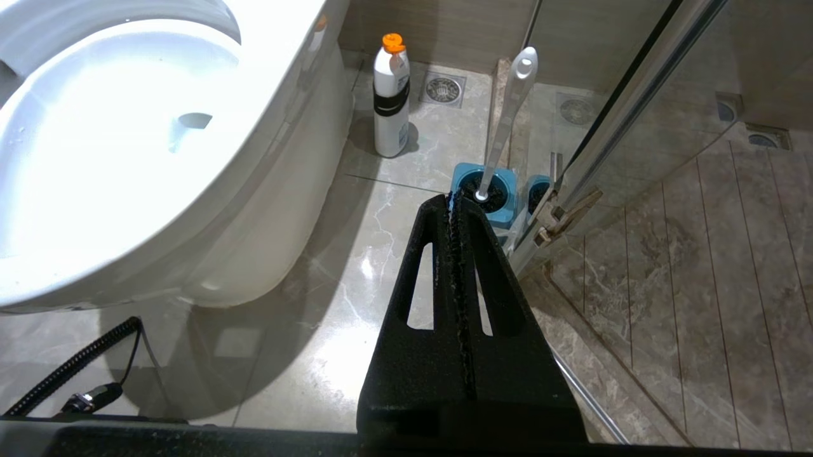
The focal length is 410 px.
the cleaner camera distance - 699 mm
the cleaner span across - 62 mm
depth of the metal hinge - 444 mm
